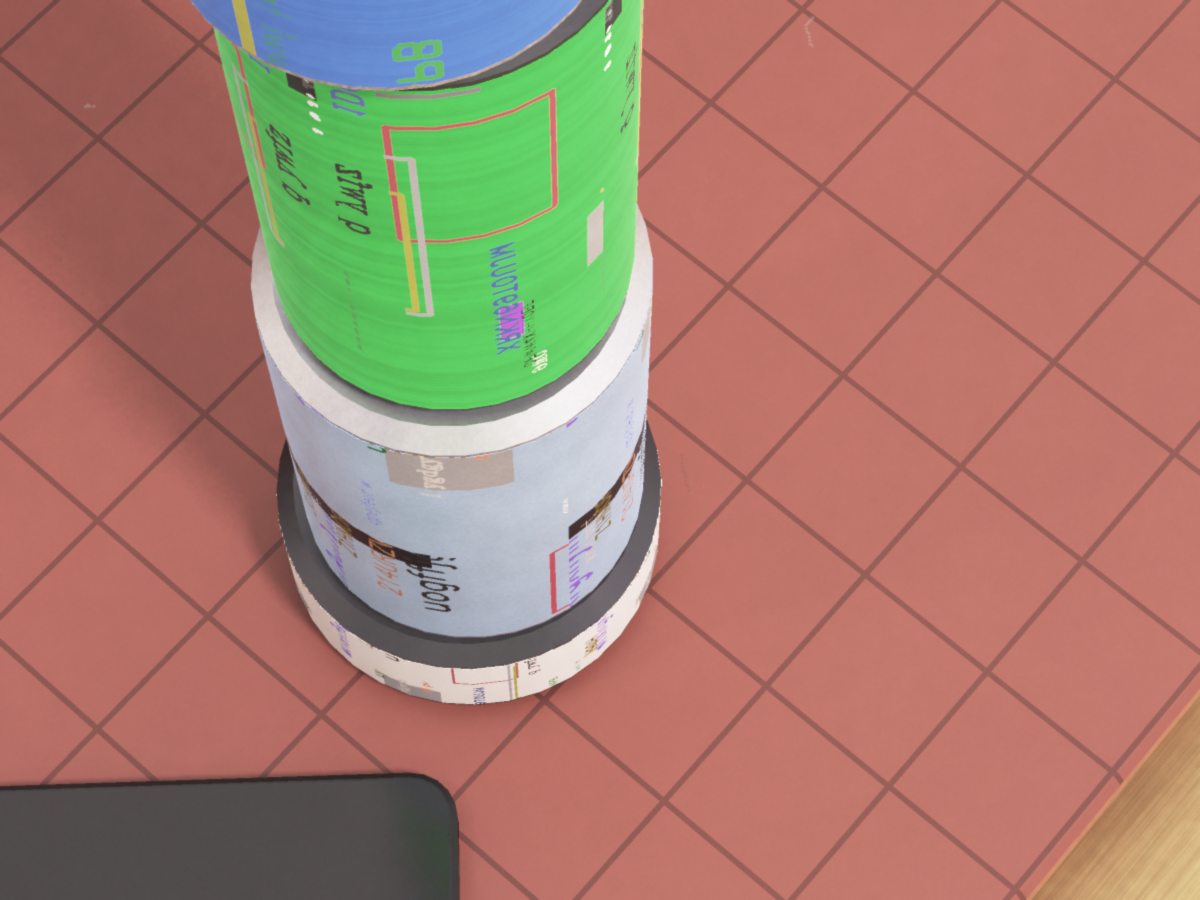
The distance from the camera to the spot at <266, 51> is 37.7 centimeters.
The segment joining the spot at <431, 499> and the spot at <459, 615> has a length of 6.6 centimeters.
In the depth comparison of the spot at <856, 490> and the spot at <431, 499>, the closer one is the spot at <431, 499>.
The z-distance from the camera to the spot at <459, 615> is 58.0 centimeters.
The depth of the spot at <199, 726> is 62.7 centimeters.
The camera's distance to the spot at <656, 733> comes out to 62.6 centimeters.
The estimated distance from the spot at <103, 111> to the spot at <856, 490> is 20.8 centimeters.
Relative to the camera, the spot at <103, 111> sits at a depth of 68.7 centimeters.
